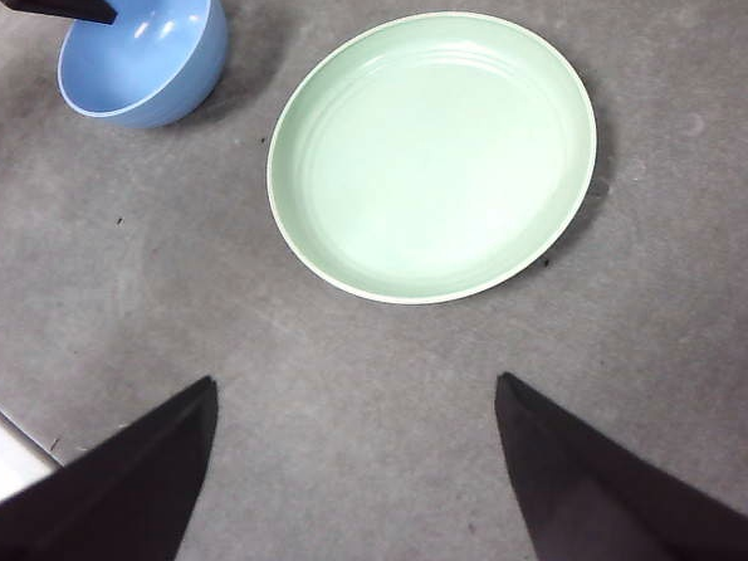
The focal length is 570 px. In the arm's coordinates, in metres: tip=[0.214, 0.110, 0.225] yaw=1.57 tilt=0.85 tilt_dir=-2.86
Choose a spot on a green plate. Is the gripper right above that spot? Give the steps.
Green plate: pixel (430, 159)
Going straight down, the gripper lands at: (472, 471)
Error right in the picture: about -0.009 m
Error up in the picture: about 0.188 m
Picture right, in the arm's axes = (cos(yaw), sin(yaw)) = (cos(1.57), sin(1.57)) = (0.001, 1.000)
Picture up, in the arm's axes = (-sin(yaw), cos(yaw)) = (-1.000, 0.001)
Move = error right * picture right + error up * picture up = -0.009 * (0.001, 1.000) + 0.188 * (-1.000, 0.001) = (-0.188, -0.009) m
Target = tip + move = (0.214, 0.110) + (-0.188, -0.009) = (0.026, 0.101) m
Length of the move = sqrt((-0.188)^2 + (-0.009)^2) = 0.188 m
Lined up (within 0.02 m)? 0.188 >= 0.02, so no
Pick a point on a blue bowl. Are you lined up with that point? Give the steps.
Blue bowl: pixel (140, 71)
Going straight down, the gripper lands at: (472, 471)
Error right in the picture: about -0.231 m
Error up in the picture: about 0.300 m
Picture right, in the arm's axes = (cos(yaw), sin(yaw)) = (cos(1.57), sin(1.57)) = (0.001, 1.000)
Picture up, in the arm's axes = (-sin(yaw), cos(yaw)) = (-1.000, 0.001)
Move = error right * picture right + error up * picture up = -0.231 * (0.001, 1.000) + 0.300 * (-1.000, 0.001) = (-0.300, -0.231) m
Target = tip + move = (0.214, 0.110) + (-0.300, -0.231) = (-0.086, -0.121) m
Length of the move = sqrt((-0.300)^2 + (-0.231)^2) = 0.379 m
Lined up (within 0.02 m)? 0.379 >= 0.02, so no
